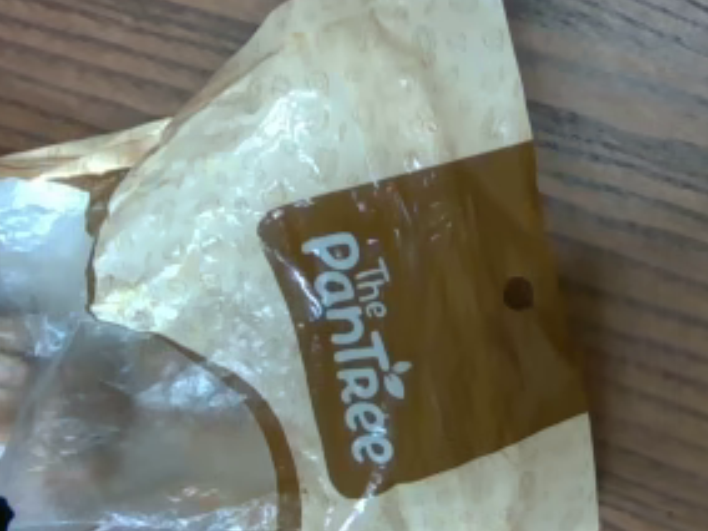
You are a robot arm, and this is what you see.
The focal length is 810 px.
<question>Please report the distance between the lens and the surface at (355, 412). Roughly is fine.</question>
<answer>186 mm</answer>
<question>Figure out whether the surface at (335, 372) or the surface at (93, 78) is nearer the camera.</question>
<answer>The surface at (335, 372)</answer>
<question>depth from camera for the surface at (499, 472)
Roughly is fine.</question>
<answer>192 mm</answer>
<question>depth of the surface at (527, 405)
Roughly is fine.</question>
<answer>188 mm</answer>
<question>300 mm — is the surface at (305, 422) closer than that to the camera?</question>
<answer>Yes</answer>
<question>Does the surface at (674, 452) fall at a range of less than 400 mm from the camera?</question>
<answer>Yes</answer>
